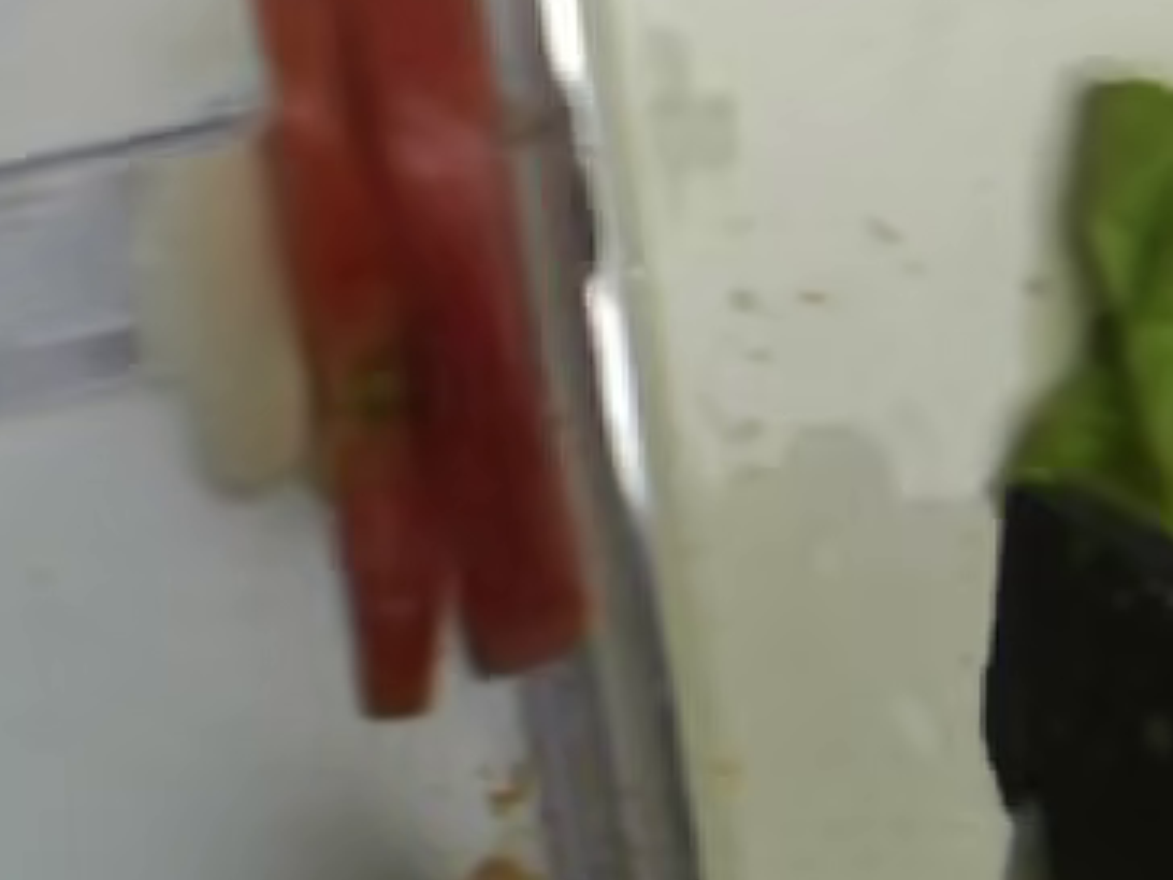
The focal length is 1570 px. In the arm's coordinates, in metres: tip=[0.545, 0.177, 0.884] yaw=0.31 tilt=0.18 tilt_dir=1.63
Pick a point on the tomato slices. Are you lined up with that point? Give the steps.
Tomato slices: at (410, 410)
Where the gripper would land: (427, 423)
Error right in the picture ≈ -0.002 m
Error up in the picture ≈ 0.000 m
Picture right, in the arm's axes = (cos(yaw), sin(yaw)) = (cos(0.31), sin(0.31)) = (0.952, 0.305)
Picture up, in the arm's axes = (-sin(yaw), cos(yaw)) = (-0.305, 0.952)
Move = error right × picture right + error up × picture up = -0.002 × (0.952, 0.305) + 0.000 × (-0.305, 0.952) = (-0.002, -0.001) m
Target = tip + move = (0.545, 0.177) + (-0.002, -0.001) = (0.543, 0.176) m
Distance to move = √((-0.002)² + (-0.001)²) = 0.002 m
Lined up (within 0.02 m)? 0.002 < 0.02, so yes
